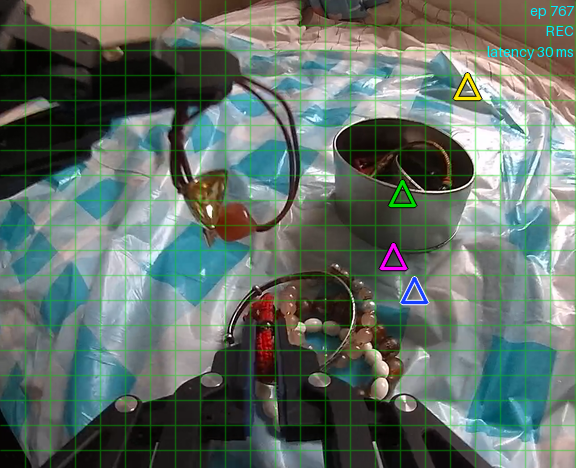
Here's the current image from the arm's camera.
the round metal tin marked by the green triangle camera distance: 0.135 metres
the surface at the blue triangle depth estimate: 0.143 metres
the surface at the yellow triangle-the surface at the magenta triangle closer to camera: the surface at the magenta triangle
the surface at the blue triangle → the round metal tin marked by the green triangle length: 0.055 metres
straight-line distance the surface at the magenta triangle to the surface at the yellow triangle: 0.364 metres
